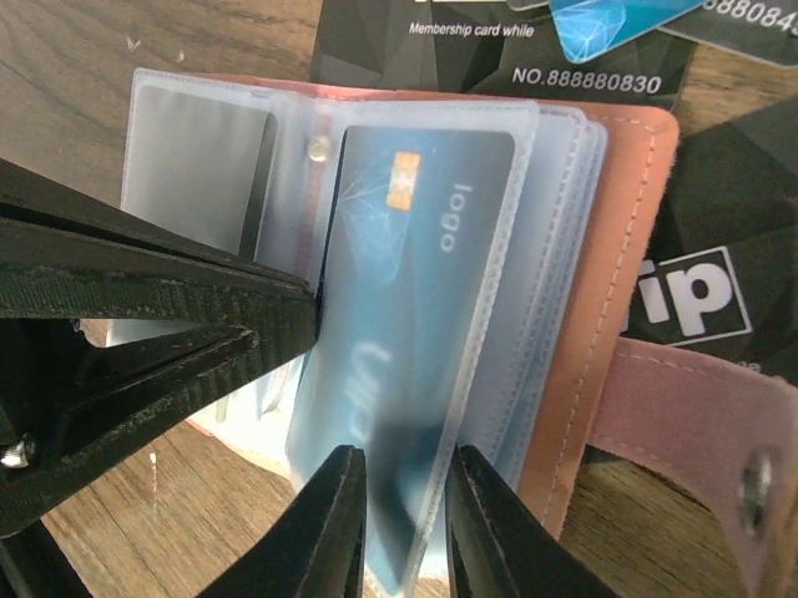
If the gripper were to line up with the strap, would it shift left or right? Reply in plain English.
The answer is right.
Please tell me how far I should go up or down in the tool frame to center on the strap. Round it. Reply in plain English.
0.02 m up relative to the gripper axis.
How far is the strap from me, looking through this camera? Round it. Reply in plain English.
Estimated at 0.08 m.
